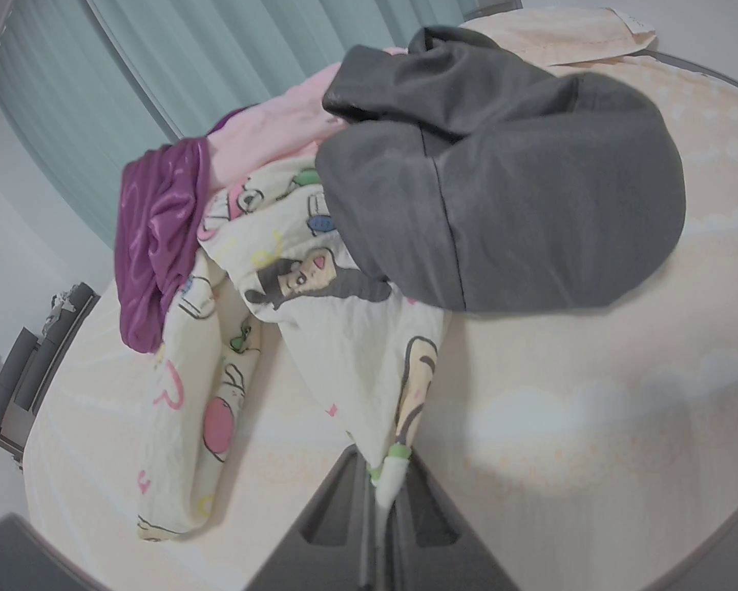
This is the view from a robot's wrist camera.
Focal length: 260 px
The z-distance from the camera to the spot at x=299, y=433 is 0.112 meters.
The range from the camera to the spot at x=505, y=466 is 0.073 meters.
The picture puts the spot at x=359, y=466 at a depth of 0.070 meters.
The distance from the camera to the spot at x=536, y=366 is 0.088 meters.
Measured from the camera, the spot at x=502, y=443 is 0.078 meters away.
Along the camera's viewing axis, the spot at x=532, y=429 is 0.076 meters out.
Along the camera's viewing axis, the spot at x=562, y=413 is 0.074 meters out.
